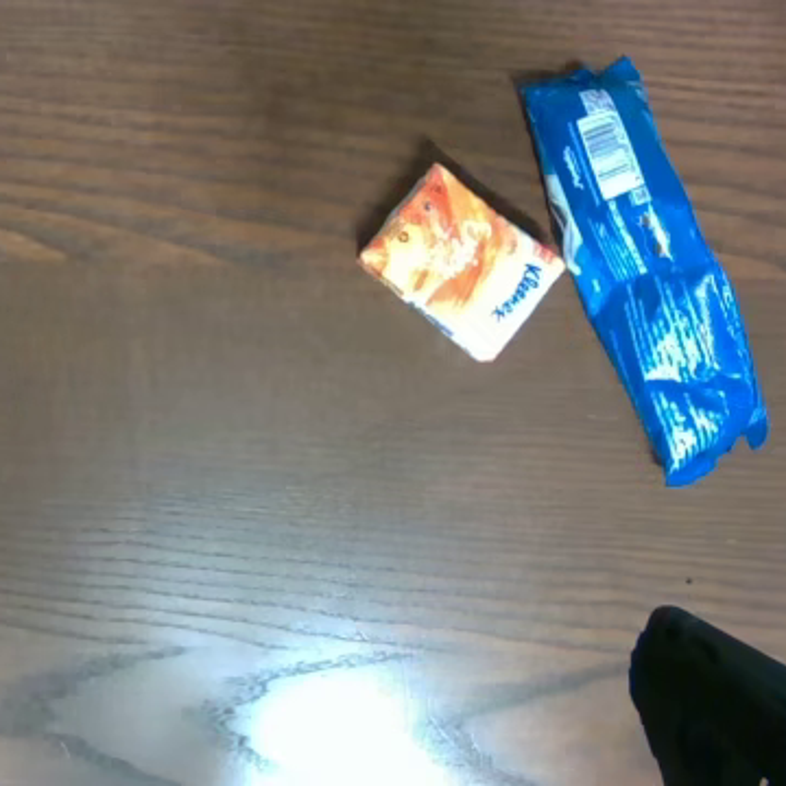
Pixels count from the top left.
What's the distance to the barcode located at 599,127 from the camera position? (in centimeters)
29.5 centimeters.
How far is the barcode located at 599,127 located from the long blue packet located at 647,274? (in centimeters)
6.5 centimeters.
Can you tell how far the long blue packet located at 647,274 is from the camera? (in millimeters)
301 millimeters.
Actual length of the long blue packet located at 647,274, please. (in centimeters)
18.0 centimeters.
